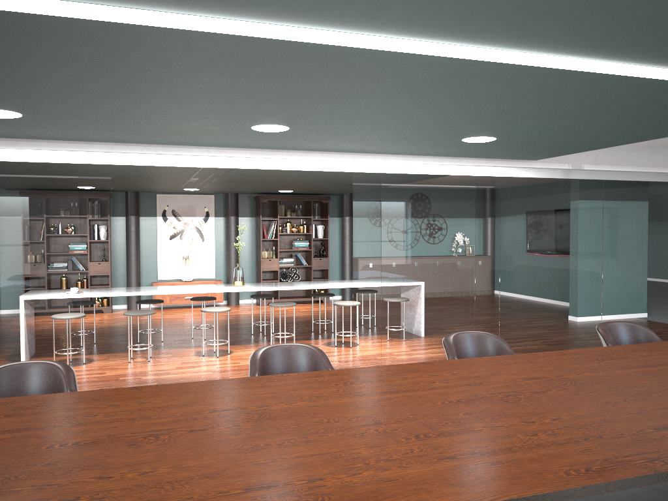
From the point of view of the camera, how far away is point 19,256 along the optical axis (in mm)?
4349

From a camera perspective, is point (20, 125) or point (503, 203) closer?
point (20, 125)

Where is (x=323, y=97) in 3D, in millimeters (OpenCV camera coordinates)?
(-51, -777, 2940)

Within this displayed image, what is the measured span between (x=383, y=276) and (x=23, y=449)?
12.6ft

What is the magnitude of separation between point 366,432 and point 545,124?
263cm

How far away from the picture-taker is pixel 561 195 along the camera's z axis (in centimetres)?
592

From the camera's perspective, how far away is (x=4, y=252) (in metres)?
4.32

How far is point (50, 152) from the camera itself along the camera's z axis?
172 inches

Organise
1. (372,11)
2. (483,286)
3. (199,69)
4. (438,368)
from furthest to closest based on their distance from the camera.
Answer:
(483,286) > (438,368) > (199,69) > (372,11)

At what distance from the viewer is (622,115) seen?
342cm

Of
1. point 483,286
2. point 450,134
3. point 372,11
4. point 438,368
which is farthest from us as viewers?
point 483,286

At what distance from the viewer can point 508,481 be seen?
4.92 feet

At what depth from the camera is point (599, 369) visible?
269 centimetres

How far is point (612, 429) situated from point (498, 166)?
4.04m

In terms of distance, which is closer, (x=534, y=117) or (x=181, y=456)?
(x=181, y=456)

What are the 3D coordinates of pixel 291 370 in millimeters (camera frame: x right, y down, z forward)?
(-218, 623, 2996)

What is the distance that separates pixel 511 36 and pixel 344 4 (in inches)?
25.9

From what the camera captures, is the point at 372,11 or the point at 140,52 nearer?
the point at 372,11

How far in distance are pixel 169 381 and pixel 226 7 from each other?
13.5ft

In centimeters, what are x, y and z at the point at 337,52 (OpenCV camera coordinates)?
(1, -75, 219)

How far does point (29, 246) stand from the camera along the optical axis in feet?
14.3

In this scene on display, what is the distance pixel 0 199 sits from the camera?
4.30 m

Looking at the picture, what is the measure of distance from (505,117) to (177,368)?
12.9 ft
